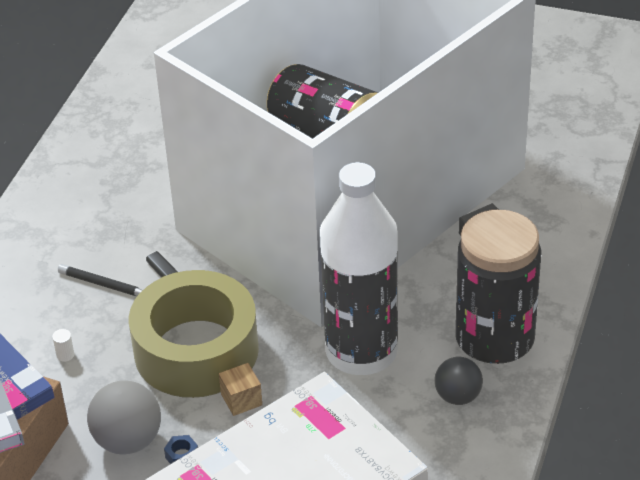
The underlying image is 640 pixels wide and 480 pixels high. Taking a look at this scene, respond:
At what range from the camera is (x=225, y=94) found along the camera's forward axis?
1515mm

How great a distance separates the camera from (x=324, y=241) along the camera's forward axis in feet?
4.84

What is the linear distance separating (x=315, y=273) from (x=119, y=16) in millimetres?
1880

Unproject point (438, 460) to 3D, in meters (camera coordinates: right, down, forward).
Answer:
(0.102, 0.190, 1.491)

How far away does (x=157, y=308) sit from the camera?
1.58 m

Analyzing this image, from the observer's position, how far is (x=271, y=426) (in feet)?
4.89

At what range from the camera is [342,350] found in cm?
155.0

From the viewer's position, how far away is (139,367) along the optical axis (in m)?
1.57

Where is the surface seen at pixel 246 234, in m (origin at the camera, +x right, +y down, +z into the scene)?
(-0.069, -0.005, 1.618)

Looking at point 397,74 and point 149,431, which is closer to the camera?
point 149,431

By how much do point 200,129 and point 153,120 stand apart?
10.75 inches

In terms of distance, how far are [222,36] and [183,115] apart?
0.09 m

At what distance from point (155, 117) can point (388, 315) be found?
1.445ft

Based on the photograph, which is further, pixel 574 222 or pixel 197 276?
pixel 574 222

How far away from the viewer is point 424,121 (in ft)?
5.16

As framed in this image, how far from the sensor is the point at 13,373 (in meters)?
1.48
